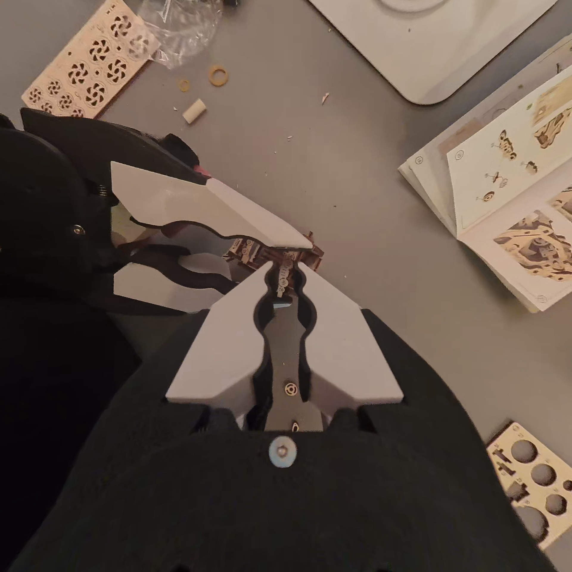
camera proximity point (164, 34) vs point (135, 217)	point (135, 217)
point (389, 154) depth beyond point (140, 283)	104mm
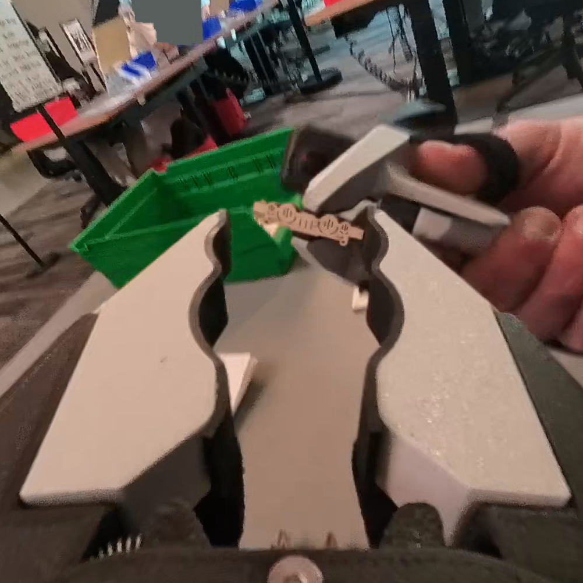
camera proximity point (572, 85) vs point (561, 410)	point (561, 410)
